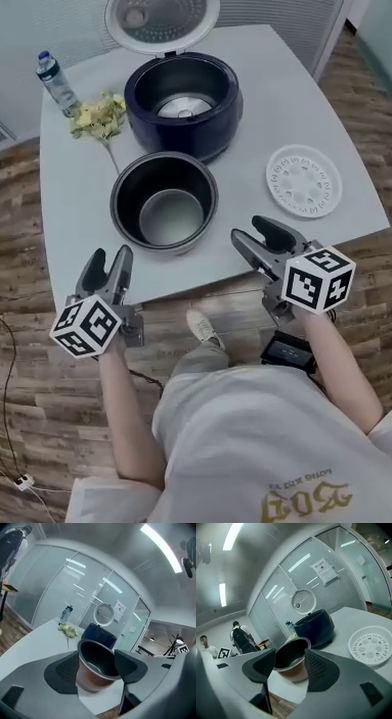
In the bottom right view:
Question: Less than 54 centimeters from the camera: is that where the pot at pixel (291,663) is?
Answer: Yes

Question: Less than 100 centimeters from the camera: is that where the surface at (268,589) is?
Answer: No

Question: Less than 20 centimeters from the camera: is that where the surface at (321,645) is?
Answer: No

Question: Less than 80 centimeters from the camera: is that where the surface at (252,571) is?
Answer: No

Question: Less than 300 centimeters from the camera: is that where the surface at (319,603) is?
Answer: Yes

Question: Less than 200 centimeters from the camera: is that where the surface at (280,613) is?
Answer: Yes

